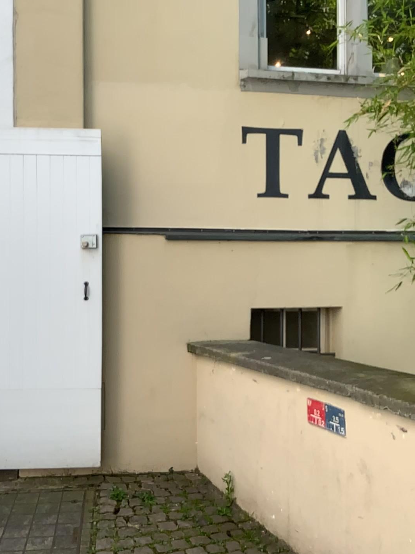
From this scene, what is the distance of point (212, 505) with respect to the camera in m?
3.55

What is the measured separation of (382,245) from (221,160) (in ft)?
4.25

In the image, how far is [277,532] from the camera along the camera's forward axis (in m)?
3.17

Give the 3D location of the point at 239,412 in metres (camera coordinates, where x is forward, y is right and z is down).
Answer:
(3.58, 0.18, 0.77)

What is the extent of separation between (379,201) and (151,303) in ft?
5.93

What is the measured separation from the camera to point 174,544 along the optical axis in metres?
3.11

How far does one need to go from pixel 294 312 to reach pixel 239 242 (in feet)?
2.04

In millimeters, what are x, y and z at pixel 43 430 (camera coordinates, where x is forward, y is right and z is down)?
(3809, -996, 926)

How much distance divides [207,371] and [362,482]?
1559mm

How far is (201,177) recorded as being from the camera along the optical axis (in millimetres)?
4230

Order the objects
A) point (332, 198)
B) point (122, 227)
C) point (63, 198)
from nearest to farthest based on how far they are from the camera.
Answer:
point (63, 198)
point (122, 227)
point (332, 198)

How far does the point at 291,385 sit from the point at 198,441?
1.26 metres

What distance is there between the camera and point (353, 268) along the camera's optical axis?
4.38 metres

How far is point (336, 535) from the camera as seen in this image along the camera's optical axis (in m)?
2.75

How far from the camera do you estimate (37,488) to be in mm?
3736

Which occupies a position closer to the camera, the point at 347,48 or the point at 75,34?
the point at 75,34

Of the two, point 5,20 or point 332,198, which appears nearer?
point 5,20

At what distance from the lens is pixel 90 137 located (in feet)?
12.5

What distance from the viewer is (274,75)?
4.32 metres

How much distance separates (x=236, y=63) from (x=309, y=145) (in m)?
0.76

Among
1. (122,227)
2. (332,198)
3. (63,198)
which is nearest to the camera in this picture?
(63,198)

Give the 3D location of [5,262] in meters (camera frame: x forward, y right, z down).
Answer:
(3.76, -1.22, -0.09)

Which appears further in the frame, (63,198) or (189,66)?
(189,66)
